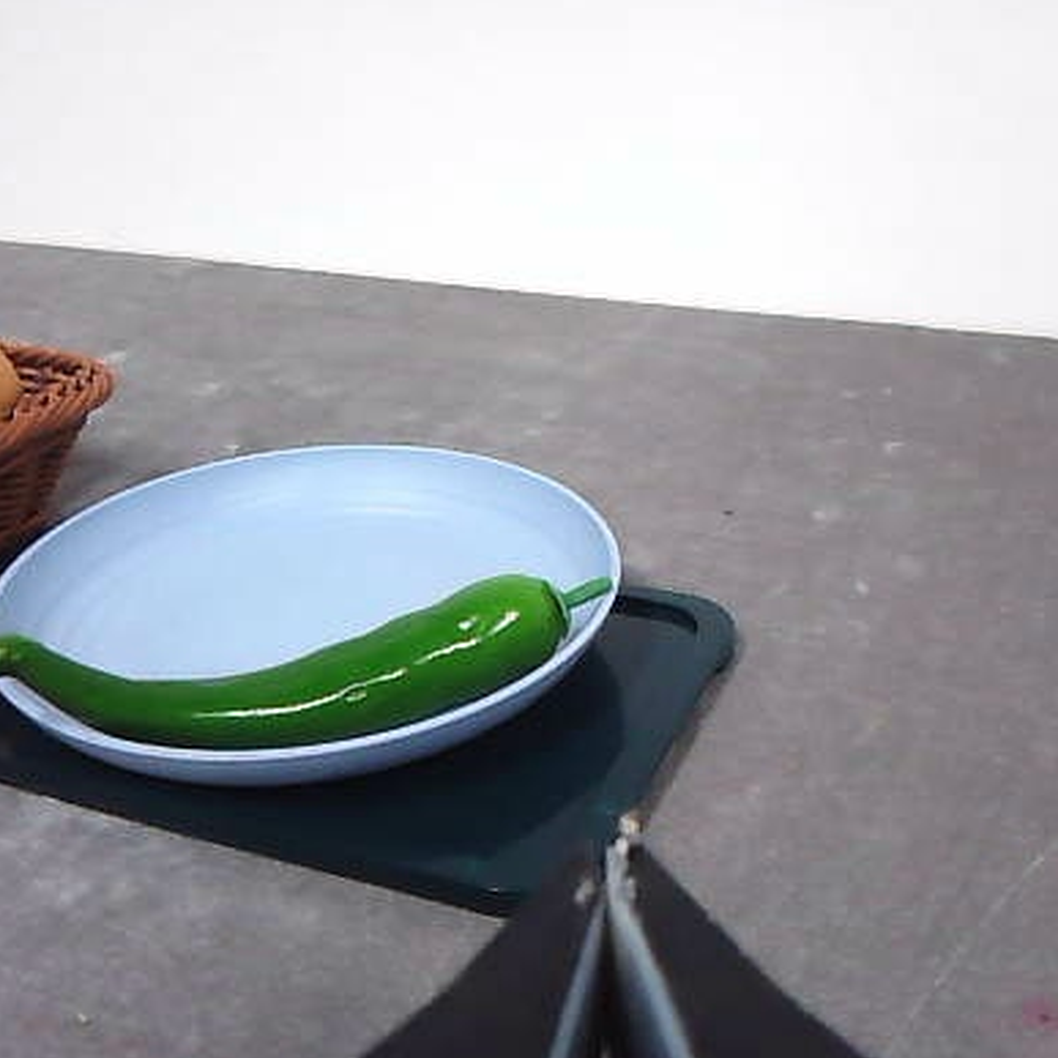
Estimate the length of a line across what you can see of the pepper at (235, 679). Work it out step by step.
Actual span ~ 14.2 cm
Edges: (49, 702), (563, 641)
Apparent span = sqrt((563 - 49)**2 + (702 - 641)**2) = 518 px
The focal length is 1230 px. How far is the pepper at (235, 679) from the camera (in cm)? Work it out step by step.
Depth = focal length * actual span / apparent span = 1230 * 14.2 / 518 = 33.7 cm
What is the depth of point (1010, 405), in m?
0.617
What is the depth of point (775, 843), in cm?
33.4
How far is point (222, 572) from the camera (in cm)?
44.8
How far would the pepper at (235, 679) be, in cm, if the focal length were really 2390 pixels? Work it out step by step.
Depth = focal length * actual span / apparent span = 2390 * 14.2 / 518 = 65.5 cm
